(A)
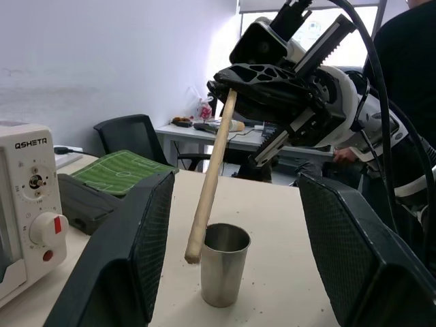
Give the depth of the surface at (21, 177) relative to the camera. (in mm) about 247 mm
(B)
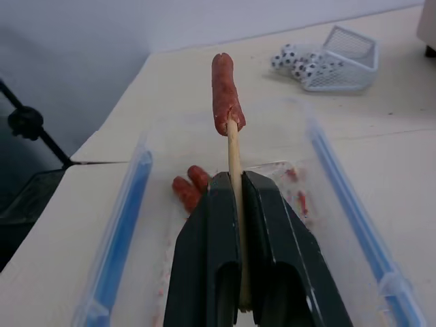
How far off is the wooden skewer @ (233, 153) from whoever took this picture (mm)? about 102 mm
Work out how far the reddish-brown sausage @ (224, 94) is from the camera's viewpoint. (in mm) about 134 mm
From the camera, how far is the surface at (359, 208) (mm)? about 176 mm
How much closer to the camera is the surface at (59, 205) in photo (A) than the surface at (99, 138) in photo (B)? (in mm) 69 mm
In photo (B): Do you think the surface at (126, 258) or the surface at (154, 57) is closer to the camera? the surface at (126, 258)
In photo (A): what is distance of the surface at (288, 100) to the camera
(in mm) about 179 mm
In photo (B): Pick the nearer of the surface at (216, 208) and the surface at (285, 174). the surface at (216, 208)
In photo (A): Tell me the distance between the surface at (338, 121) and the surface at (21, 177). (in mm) about 279 mm
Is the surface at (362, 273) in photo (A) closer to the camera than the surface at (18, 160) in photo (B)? yes
